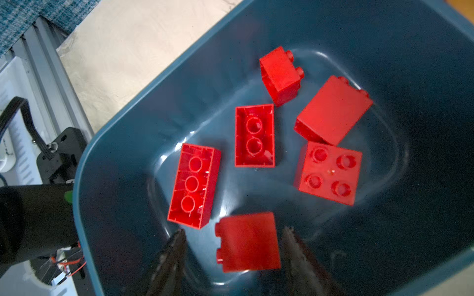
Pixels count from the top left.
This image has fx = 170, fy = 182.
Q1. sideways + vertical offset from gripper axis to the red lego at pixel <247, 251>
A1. right 0.9 centimetres, then down 2.3 centimetres

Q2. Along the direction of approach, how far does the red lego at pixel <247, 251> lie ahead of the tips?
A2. roughly 1.0 centimetres

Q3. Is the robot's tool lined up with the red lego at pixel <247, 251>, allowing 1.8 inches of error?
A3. yes

